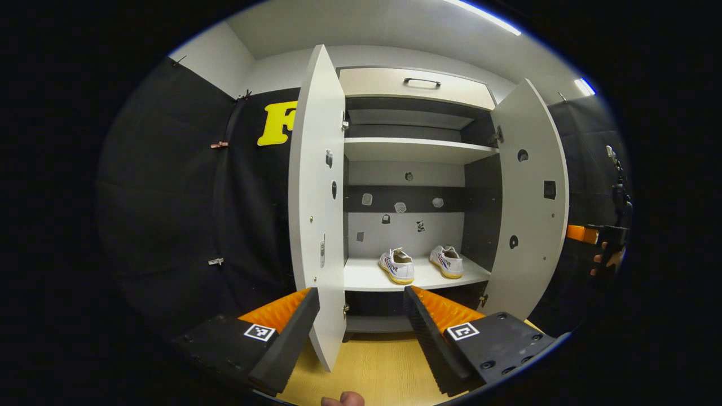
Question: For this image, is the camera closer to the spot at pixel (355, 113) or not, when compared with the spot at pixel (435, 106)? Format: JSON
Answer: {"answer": false}

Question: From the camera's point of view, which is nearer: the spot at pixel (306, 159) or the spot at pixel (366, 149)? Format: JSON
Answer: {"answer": "spot at pixel (306, 159)"}

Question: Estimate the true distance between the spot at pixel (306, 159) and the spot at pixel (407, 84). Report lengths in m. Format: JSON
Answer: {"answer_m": 0.438}

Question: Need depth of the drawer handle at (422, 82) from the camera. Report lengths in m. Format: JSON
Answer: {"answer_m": 0.401}

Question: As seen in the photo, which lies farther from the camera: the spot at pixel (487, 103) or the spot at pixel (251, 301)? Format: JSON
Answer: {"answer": "spot at pixel (251, 301)"}

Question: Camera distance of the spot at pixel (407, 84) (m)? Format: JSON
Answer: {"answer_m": 0.405}

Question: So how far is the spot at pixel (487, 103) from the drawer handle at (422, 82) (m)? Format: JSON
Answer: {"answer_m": 0.230}

